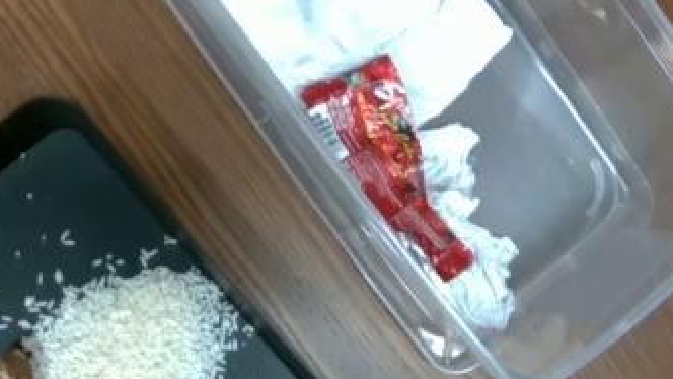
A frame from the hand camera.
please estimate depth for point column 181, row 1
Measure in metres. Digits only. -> 0.403
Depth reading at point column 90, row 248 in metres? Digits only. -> 0.379
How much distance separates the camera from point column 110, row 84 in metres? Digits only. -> 0.394
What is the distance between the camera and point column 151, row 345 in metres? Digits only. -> 0.380
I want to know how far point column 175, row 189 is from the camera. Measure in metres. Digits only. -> 0.396
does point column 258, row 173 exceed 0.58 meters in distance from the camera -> No.
